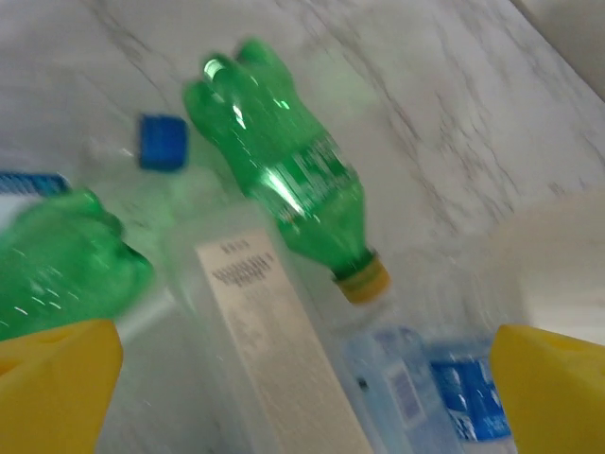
Prompt: How far does the camera sit from the yellow cap located at (363, 279) in inches?
Response: 8.4 in

Prompt: How much is the distance from the spot at pixel (337, 265) to the yellow cap located at (363, 279) in inches?
Response: 0.7 in

Prompt: What is the distance between the pale paper label located at (255, 322) and the spot at pixel (76, 435), measured point to point in inches?
Response: 3.2 in

Prompt: the pale paper label located at (255, 322) further from lens than the spot at pixel (537, 324)
True or false?
Response: False

Prompt: Give me the direct distance from the spot at pixel (107, 257) to the spot at pixel (369, 50). Answer in inches.
Response: 10.2 in

